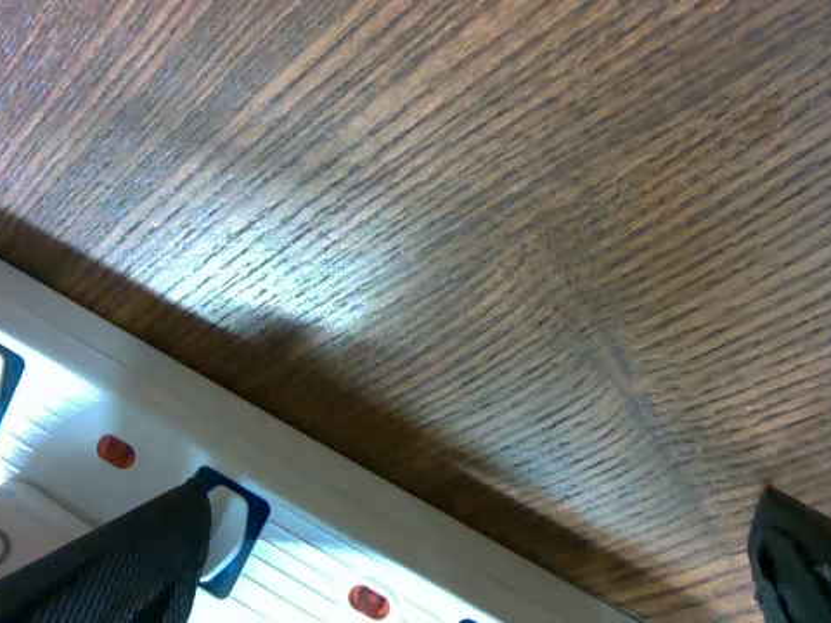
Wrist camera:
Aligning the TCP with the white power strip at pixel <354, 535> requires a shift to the left.
